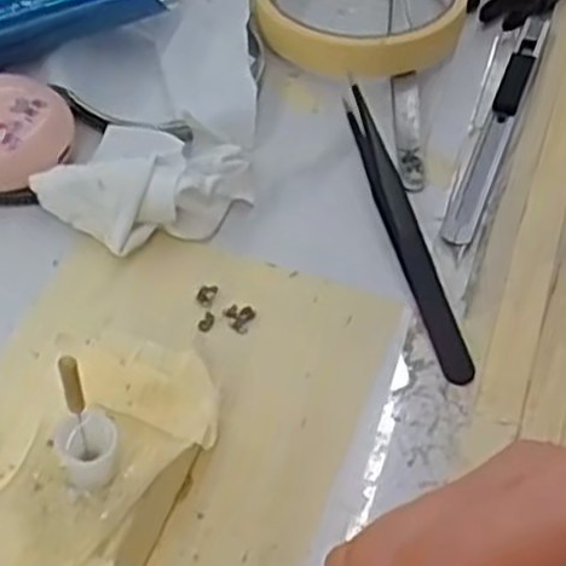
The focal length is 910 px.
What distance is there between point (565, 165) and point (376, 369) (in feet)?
0.38

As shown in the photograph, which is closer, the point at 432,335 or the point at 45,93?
the point at 432,335

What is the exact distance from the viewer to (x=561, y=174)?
33.8 centimetres

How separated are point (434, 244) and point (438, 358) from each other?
0.04 m

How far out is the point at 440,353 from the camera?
29.3 centimetres

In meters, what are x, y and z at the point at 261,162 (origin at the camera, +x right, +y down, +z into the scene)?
(-0.008, -0.045, 0.338)

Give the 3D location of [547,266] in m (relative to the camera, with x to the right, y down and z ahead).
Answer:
(0.091, -0.006, 0.309)

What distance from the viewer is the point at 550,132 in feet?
1.14

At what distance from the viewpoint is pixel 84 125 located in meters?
0.35

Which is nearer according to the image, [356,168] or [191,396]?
[191,396]

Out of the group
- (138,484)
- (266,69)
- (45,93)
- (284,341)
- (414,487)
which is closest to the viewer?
(138,484)

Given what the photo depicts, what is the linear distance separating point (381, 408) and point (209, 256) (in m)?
0.08

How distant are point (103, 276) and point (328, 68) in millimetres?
131

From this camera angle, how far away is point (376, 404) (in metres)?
0.28

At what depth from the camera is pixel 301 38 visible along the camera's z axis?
0.36 metres

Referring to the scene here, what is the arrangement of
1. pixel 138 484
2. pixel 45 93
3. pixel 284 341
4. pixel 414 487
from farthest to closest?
pixel 45 93
pixel 284 341
pixel 414 487
pixel 138 484

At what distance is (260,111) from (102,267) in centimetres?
9.0

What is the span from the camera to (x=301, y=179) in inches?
13.35

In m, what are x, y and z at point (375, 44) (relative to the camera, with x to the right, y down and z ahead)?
(0.036, -0.092, 0.352)

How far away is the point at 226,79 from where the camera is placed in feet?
1.17

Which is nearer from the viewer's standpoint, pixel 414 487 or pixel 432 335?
pixel 414 487

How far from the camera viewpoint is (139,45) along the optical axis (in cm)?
37.0

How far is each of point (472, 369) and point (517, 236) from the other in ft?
0.19
